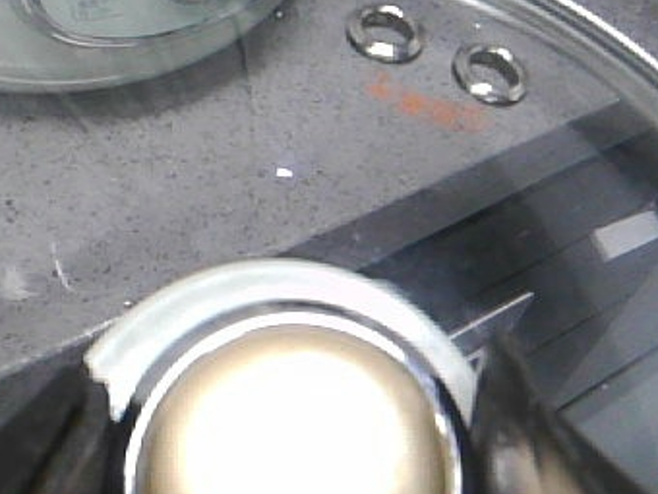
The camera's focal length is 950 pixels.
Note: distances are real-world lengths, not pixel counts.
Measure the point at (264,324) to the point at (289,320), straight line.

I'd say 0.3 centimeters.

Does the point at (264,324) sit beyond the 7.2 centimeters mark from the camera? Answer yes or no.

yes

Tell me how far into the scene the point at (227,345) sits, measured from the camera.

11.7 centimeters.

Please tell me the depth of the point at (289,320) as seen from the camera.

Maybe 12.0 centimeters.

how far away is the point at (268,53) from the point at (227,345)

I'd say 31.7 centimeters.

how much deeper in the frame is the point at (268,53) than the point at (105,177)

by 5.8 centimeters

